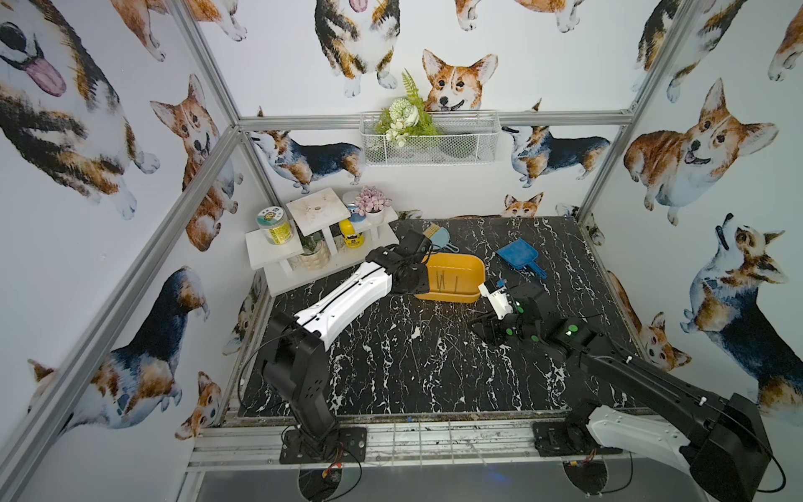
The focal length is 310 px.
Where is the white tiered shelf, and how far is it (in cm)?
(321, 242), 105.1 cm
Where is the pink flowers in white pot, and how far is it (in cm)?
(370, 203), 92.9 cm
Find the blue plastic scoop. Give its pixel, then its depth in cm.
(520, 254), 113.5 cm
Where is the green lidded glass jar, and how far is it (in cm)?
(273, 221), 90.2 cm
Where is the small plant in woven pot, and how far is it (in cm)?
(315, 256), 102.4 cm
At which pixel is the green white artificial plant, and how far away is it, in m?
(403, 118), 0.804 m
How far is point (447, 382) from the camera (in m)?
0.850
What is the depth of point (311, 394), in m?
0.481
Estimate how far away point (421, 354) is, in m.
0.900
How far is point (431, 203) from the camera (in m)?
1.235
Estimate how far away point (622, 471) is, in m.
0.720
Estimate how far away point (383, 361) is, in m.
0.885
